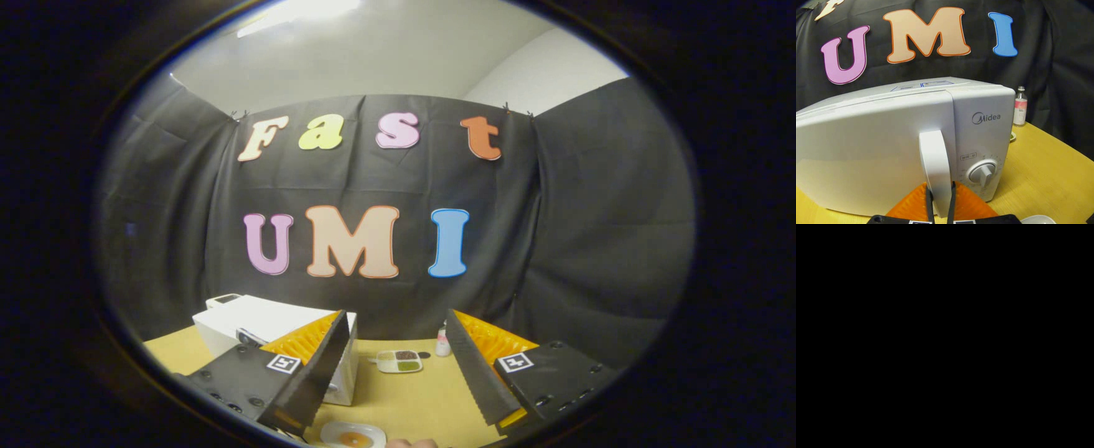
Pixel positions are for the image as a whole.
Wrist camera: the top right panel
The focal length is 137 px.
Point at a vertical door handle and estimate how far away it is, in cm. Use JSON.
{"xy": [936, 160], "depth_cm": 10.6}
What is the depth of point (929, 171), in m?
0.105
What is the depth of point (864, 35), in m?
0.430
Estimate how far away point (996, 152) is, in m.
0.156
